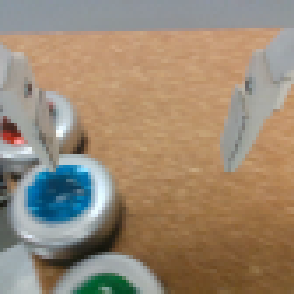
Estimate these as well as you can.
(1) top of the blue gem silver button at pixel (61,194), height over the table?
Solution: roughly 4.5 centimeters
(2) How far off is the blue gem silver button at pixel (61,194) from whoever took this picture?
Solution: roughly 22.2 centimeters
